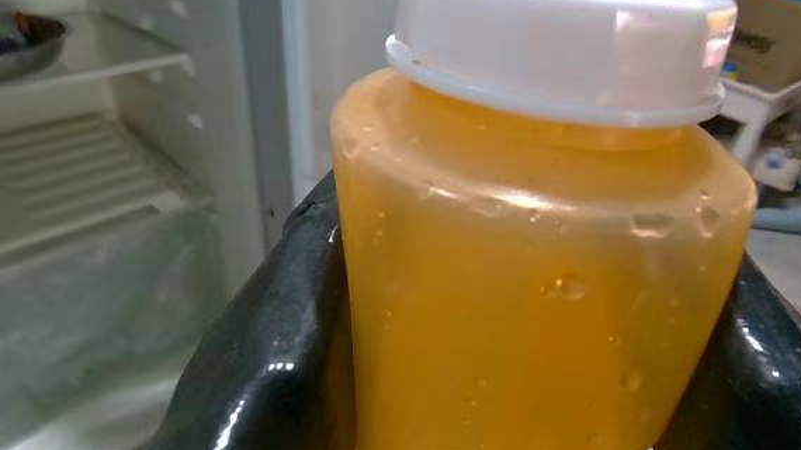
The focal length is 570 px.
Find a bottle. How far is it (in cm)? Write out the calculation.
Location: (520, 393)
Endpoints: (338, 188), (738, 164)
Span in pixels = sqrt((738 - 338)^2 + (188 - 164)^2) = 401 px
Real span ≈ 4.6 cm
Depth = focal length * real span / span in pixels = 570 * 4.6 / 401 = 6.5 cm
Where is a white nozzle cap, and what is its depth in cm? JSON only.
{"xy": [551, 37], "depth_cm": 5.5}
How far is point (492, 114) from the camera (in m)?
0.060
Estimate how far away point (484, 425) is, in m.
0.063
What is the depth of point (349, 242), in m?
0.062
